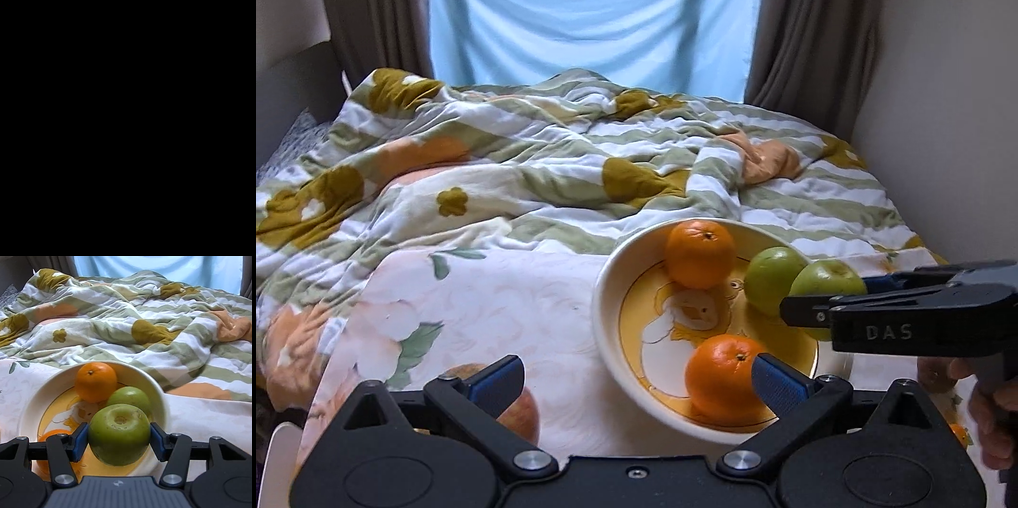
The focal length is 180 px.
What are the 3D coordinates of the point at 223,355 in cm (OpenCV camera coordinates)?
(34.4, -9.1, 57.7)

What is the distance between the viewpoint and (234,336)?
597mm

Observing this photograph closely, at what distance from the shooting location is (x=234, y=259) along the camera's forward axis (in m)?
0.89

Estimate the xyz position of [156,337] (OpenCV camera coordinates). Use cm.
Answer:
(10.1, -14.9, 59.8)

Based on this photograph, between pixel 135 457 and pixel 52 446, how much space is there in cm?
5.8

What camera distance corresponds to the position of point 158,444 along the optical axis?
104mm

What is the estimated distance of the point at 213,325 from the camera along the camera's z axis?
589 millimetres

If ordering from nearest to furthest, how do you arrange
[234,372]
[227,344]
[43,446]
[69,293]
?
[43,446], [234,372], [227,344], [69,293]

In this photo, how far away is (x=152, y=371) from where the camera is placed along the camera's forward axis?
46.7 cm

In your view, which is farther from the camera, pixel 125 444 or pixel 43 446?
pixel 125 444

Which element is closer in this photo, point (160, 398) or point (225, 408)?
point (160, 398)

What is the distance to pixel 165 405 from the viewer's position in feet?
0.69

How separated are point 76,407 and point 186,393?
0.29 m

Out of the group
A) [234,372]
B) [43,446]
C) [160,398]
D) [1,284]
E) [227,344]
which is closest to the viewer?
[43,446]

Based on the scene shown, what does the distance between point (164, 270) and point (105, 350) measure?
954mm

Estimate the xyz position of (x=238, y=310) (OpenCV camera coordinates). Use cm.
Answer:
(56.5, -35.2, 73.9)

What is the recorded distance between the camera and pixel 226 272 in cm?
98.4

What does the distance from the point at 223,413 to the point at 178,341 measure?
0.34 metres

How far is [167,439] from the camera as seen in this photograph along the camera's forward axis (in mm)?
100

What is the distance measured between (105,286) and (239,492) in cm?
94.8

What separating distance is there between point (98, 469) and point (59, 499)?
0.17 meters

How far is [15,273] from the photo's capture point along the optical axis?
1127 millimetres
